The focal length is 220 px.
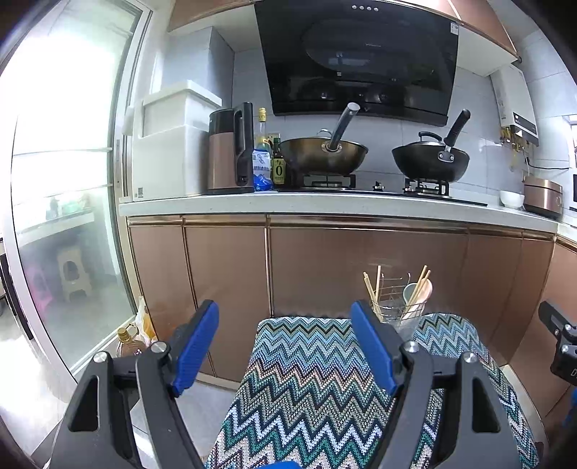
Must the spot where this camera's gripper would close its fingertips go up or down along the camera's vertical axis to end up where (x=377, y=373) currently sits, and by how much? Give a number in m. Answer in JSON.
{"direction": "down", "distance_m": 0.020}

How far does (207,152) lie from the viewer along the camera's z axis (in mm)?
634

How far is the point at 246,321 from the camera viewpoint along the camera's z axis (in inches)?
25.95

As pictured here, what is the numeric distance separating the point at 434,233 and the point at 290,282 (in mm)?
412

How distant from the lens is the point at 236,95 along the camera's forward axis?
993 mm

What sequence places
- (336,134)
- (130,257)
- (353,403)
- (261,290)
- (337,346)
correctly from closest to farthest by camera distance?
1. (353,403)
2. (337,346)
3. (336,134)
4. (261,290)
5. (130,257)

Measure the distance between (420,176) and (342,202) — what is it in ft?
1.394

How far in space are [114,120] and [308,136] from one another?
3.092 ft

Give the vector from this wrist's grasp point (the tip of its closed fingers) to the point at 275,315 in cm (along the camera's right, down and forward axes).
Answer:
(-3.0, 17.9, 50.3)

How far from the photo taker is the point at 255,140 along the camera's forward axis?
821 millimetres

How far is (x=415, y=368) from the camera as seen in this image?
0.061 meters

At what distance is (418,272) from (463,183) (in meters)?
0.834

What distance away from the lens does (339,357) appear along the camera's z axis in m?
0.442

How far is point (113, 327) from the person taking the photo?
0.768 meters

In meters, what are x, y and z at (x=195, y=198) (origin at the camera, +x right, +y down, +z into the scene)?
(-0.245, -0.122, 0.564)

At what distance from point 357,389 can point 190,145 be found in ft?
2.409

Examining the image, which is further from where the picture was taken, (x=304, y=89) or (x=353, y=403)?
(x=304, y=89)

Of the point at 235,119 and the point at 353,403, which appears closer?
the point at 353,403

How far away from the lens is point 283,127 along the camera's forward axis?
101.2 cm

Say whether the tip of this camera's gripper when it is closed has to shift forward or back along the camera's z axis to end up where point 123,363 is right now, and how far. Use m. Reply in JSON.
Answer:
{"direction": "back", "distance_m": 0.067}

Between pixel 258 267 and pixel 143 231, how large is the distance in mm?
422

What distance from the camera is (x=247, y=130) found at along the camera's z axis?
52.5cm

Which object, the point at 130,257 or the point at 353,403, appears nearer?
the point at 353,403

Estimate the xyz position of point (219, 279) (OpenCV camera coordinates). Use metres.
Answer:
(-0.195, 0.106, 0.630)

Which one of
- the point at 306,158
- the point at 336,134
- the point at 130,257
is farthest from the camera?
the point at 130,257

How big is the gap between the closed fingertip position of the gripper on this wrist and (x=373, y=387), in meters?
0.374

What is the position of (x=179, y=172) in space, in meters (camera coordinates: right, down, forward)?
(-0.304, -0.201, 0.561)
